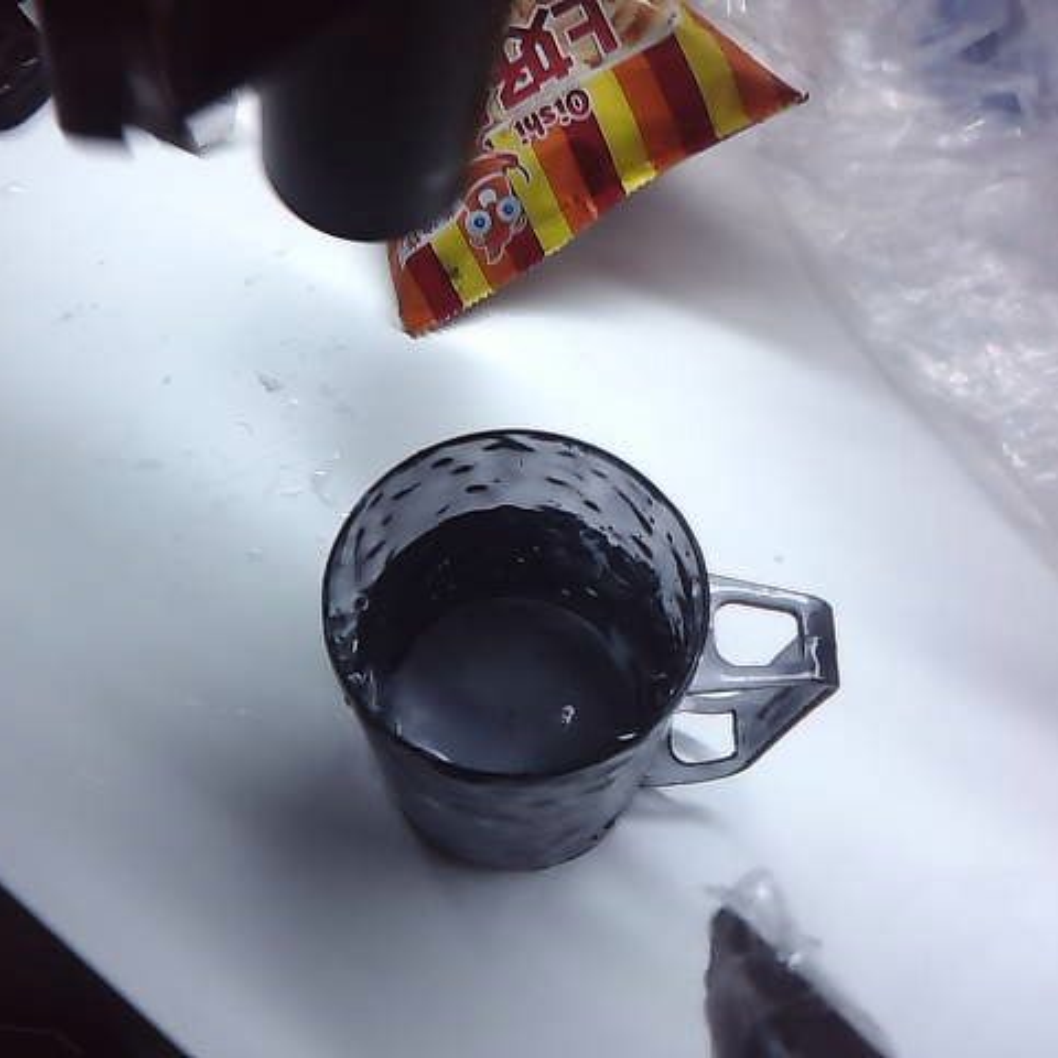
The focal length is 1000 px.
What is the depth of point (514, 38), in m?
0.334
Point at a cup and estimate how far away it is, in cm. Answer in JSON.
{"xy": [523, 596], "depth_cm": 27.8}
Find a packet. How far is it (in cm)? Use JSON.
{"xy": [616, 89], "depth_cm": 32.8}
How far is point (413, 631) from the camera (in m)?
0.278
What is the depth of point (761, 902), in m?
0.257
